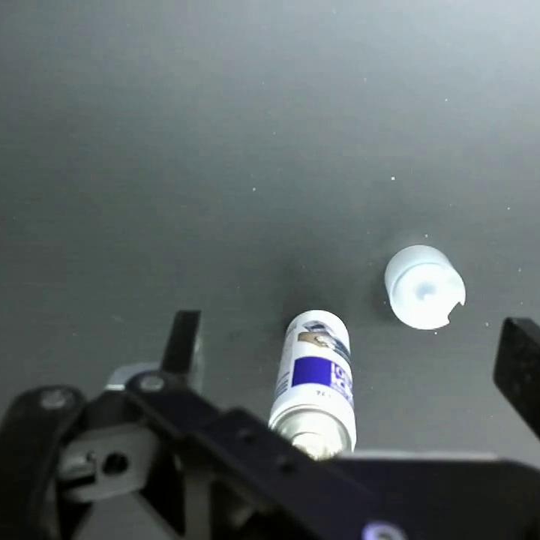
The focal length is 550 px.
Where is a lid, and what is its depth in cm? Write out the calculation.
Pixel: (424, 289)
Edge pixels: (396, 254), (448, 323)
Size in pixels = sqrt((448 - 396)^2 + (323 - 254)^2) = 86 px
True size ≈ 7.2 cm
Distance = focal length * true size / size in pixels = 550 * 7.2 / 86 = 46.0 cm
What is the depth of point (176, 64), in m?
0.469
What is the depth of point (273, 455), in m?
0.087
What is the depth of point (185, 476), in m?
0.098
